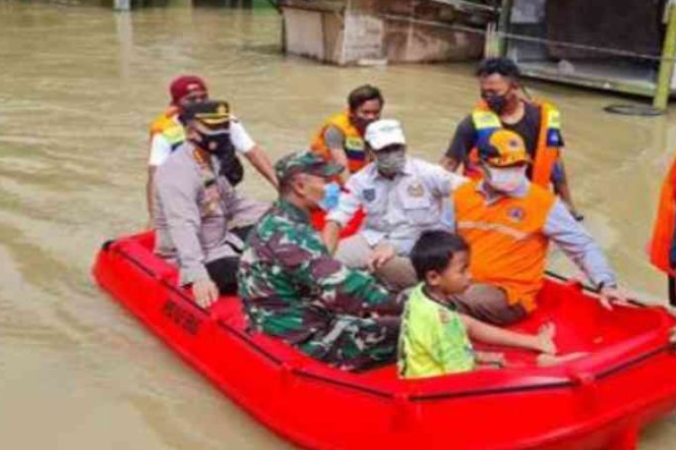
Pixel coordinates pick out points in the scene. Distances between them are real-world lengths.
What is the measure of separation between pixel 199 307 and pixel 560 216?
71.1 inches

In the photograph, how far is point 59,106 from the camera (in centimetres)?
1202

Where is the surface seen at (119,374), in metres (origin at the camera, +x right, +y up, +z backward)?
(-1.13, -0.77, -4.84)

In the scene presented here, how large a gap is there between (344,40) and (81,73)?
4.30 metres

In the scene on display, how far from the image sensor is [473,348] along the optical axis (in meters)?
4.06

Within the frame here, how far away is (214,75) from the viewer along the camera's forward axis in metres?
14.7

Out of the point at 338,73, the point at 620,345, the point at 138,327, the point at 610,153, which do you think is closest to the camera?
the point at 620,345

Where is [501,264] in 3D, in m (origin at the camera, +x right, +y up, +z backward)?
(0.78, -0.19, -4.30)

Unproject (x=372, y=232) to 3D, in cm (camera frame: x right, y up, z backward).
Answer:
(19, -4, -496)

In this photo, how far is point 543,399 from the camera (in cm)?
337

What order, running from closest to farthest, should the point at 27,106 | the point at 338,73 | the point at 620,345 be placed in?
the point at 620,345 → the point at 27,106 → the point at 338,73

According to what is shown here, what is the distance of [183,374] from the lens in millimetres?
4789

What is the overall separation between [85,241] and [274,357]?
346cm

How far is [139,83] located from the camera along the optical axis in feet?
45.7

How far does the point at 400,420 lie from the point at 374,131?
1.75 meters

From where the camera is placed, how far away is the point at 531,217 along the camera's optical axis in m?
4.20

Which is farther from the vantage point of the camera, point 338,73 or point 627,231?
point 338,73

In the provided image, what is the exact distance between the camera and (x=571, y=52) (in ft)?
48.2

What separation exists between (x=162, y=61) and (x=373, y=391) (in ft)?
44.4

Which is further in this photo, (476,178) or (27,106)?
(27,106)

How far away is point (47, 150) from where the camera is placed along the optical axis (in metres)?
9.71

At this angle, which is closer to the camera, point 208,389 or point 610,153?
point 208,389

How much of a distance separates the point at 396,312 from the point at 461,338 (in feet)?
1.32
